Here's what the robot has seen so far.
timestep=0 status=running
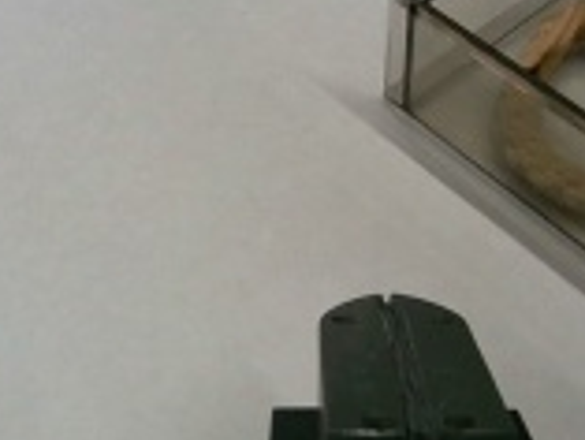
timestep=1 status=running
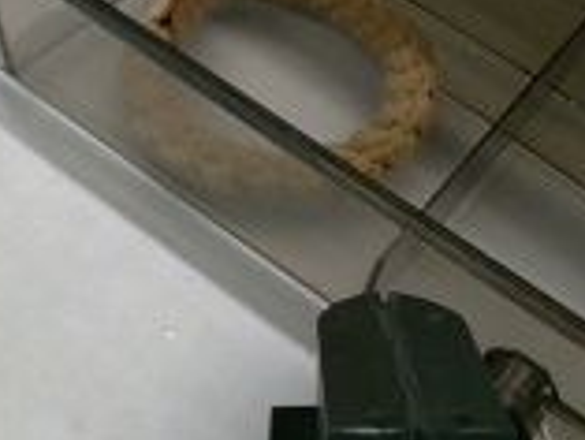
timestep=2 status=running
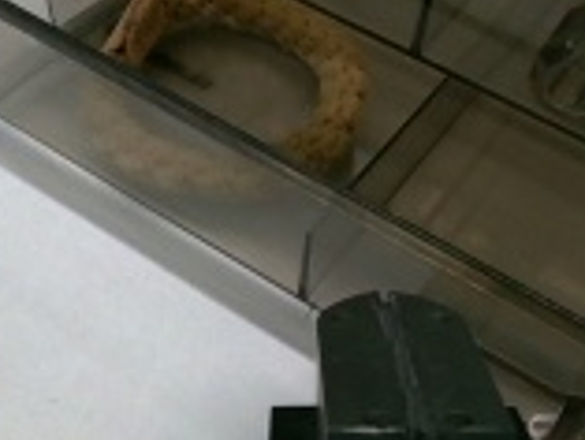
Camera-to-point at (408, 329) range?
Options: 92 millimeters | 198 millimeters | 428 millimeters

92 millimeters

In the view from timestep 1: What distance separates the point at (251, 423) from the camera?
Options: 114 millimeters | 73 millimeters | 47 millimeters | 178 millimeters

114 millimeters

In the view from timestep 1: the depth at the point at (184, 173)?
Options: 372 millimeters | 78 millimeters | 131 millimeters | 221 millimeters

131 millimeters

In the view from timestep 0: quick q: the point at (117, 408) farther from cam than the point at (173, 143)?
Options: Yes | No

No

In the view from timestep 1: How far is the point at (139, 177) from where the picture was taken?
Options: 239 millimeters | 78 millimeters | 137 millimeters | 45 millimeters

137 millimeters

